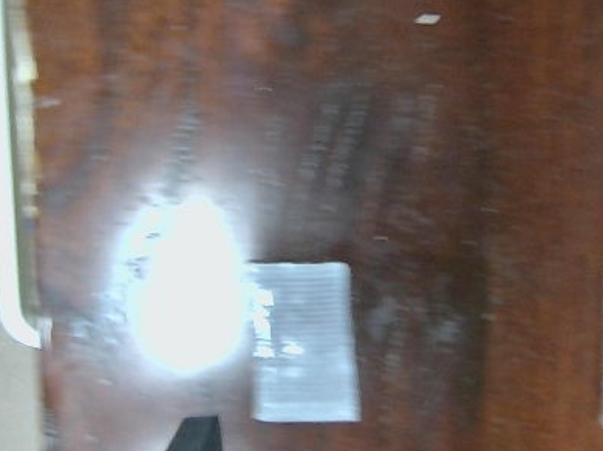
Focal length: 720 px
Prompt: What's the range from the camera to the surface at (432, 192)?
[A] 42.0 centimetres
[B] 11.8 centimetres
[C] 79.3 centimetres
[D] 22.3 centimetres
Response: [D]

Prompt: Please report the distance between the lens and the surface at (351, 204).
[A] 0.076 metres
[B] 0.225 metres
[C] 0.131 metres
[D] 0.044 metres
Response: [B]

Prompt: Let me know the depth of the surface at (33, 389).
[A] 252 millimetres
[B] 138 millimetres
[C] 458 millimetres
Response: [C]

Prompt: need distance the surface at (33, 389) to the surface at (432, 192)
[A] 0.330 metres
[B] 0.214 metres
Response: [A]

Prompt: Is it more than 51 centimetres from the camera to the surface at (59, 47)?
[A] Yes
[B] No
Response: [B]

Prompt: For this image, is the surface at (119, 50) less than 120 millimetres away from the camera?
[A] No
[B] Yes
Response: [A]

